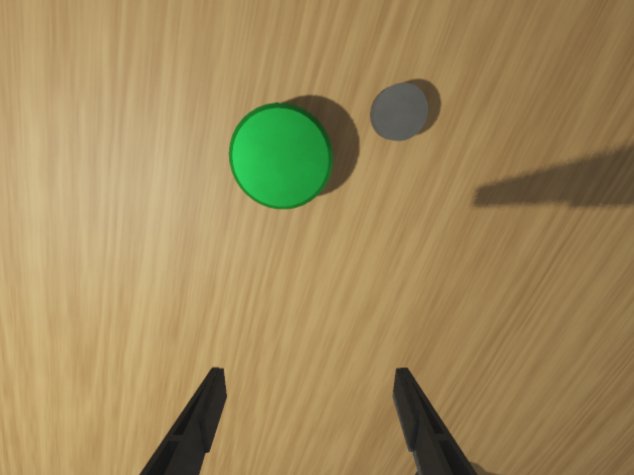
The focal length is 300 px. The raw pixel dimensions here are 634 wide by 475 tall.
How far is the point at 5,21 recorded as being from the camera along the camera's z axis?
234 mm

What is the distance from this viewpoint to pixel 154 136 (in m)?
0.266

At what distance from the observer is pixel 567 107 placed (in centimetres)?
26.5

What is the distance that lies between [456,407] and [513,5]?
0.432 m

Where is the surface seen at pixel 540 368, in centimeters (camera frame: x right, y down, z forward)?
(27.3, 16.1, 37.1)

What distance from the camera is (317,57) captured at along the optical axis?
0.248 meters

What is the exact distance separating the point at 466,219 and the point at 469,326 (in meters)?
0.132

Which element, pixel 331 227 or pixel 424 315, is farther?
pixel 424 315

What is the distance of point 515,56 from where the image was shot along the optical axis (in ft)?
0.822

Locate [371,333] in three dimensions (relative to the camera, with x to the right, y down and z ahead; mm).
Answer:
(62, 111, 347)

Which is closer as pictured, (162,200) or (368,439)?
(162,200)

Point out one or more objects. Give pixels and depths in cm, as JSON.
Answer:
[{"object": "cap", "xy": [399, 111], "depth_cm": 24.6}, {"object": "can", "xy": [280, 156], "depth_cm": 24.1}]

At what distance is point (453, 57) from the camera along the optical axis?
0.250 metres

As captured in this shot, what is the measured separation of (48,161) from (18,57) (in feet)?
0.269

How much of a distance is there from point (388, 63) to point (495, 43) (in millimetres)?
88

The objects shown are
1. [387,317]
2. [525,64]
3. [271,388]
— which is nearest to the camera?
[525,64]

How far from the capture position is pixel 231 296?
32.6cm

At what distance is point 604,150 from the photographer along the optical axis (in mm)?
279
